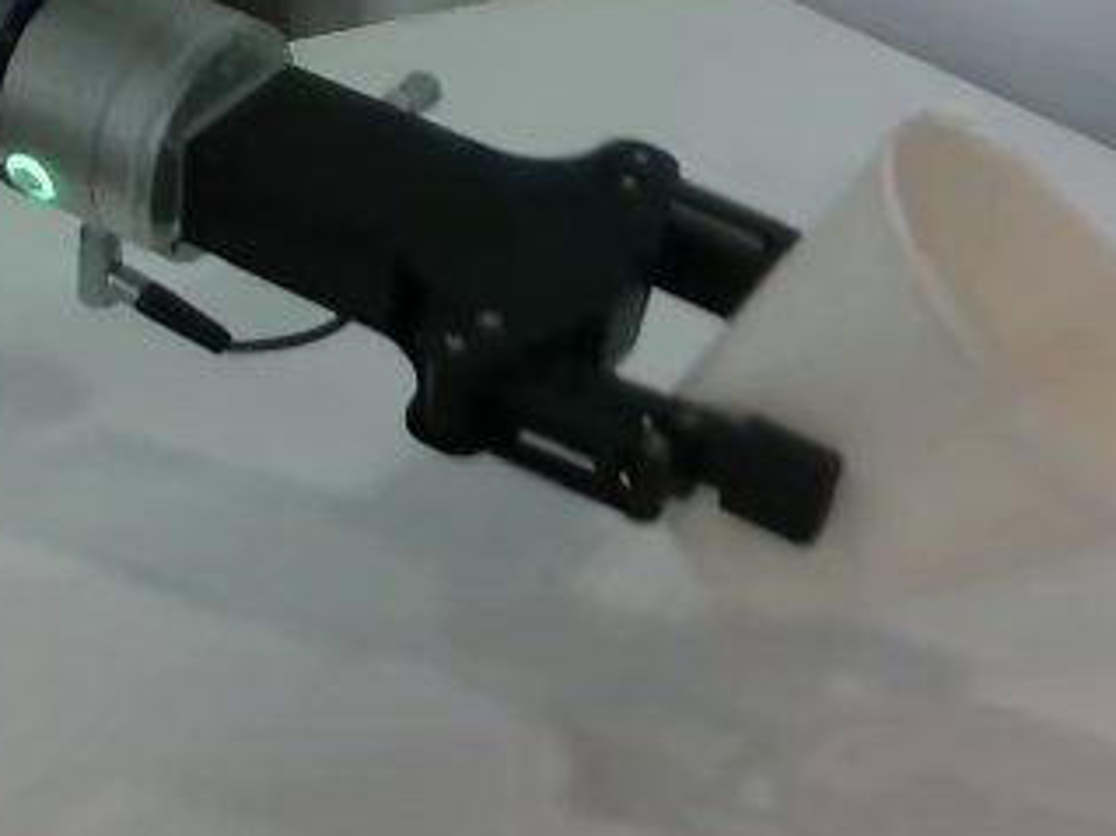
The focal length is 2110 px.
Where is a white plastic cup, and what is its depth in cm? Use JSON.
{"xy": [1009, 400], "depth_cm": 37.6}
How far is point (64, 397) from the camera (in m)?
0.668
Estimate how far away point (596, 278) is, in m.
0.426
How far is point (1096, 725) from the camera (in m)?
0.487
